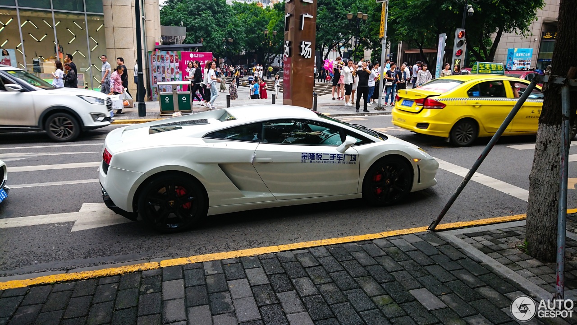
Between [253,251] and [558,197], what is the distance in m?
2.86

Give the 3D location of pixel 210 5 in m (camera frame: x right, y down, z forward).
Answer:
(-11.03, -22.16, 56.16)

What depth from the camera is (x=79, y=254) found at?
13.3 feet

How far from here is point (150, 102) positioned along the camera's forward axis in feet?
64.0

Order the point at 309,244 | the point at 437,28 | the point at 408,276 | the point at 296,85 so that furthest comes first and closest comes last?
1. the point at 437,28
2. the point at 296,85
3. the point at 309,244
4. the point at 408,276

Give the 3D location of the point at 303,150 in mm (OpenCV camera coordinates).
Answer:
(186, -153, 4914)

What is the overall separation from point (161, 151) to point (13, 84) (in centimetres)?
699

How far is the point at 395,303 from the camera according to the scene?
319 cm

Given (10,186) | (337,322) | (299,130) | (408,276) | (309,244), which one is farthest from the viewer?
(10,186)

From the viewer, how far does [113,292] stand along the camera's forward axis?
3.28m

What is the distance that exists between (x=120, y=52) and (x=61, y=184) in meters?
15.2

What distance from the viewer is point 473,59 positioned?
1471 inches

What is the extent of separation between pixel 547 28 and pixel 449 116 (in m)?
42.2

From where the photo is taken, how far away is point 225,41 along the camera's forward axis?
5806 centimetres

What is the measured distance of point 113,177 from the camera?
4324mm

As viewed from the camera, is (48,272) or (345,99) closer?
(48,272)

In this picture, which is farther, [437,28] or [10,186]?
[437,28]

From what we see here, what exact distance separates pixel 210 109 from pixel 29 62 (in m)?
10.5

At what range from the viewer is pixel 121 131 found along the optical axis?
525 cm

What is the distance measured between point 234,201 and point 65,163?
467cm

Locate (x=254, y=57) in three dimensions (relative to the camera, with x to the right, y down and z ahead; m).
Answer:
(-6.64, -20.44, 77.62)

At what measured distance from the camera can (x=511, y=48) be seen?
42.1 metres
